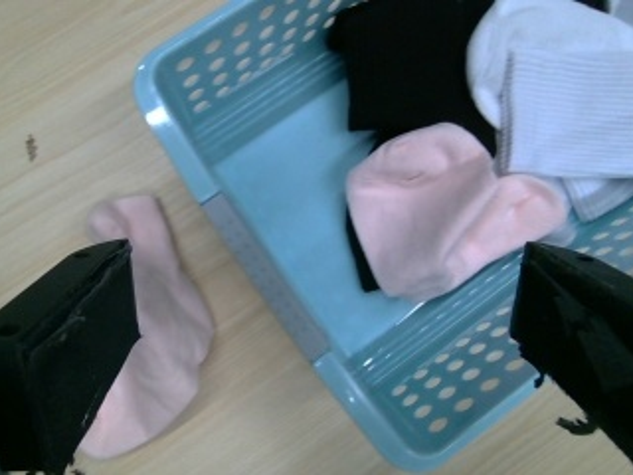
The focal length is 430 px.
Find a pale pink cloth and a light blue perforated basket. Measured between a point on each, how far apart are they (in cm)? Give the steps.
Pale pink cloth: pixel (153, 392), depth ≈ 24.9 cm
Light blue perforated basket: pixel (240, 86), depth ≈ 24.9 cm
Offset across the image ≈ 18.6 cm
Depth offset = 24.9 − 24.9 = 0.0 cm
Total distance = √(offset across the image² + depth offset²) = √(18.6² + 0.0²) = 18.6 cm
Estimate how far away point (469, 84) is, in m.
0.242
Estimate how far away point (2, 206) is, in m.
0.252
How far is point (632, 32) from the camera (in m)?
0.245
